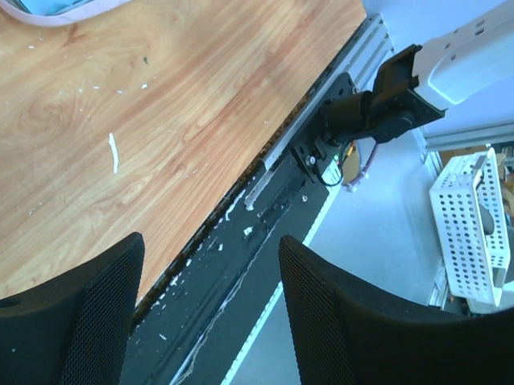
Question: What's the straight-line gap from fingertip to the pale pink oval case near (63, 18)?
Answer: approximately 225 mm

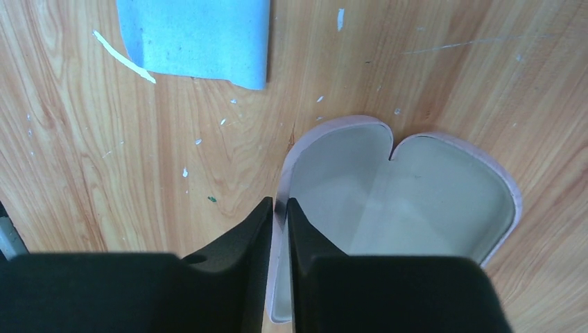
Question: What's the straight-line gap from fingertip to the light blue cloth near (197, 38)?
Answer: approximately 88 mm

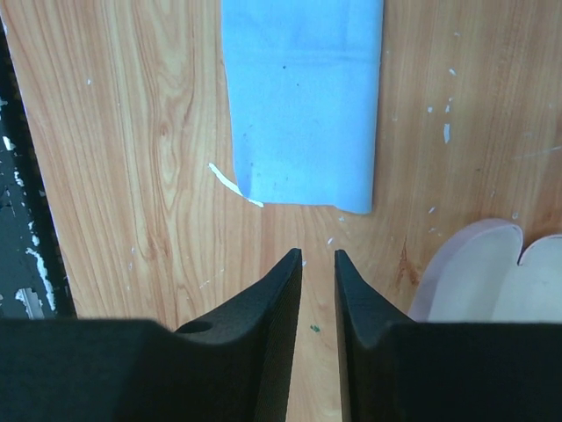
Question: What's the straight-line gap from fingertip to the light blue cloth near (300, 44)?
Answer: approximately 92 mm

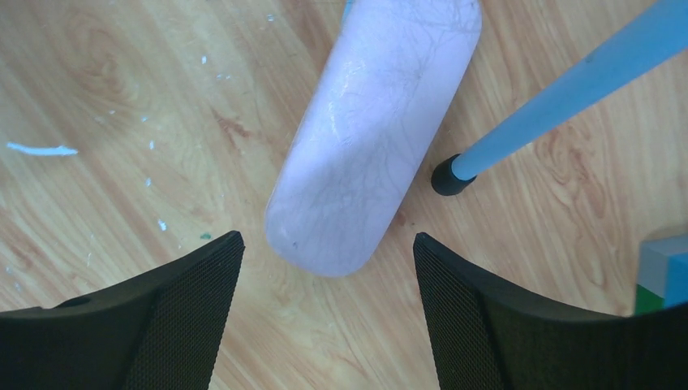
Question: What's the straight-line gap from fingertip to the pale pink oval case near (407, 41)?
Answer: approximately 92 mm

